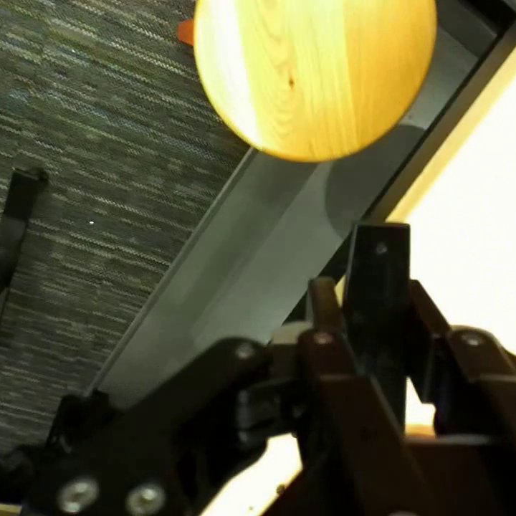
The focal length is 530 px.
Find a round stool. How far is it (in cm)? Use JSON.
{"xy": [313, 65], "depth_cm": 73.2}
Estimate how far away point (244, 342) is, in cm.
12.2
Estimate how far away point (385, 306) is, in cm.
15.9
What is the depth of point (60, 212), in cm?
145.1
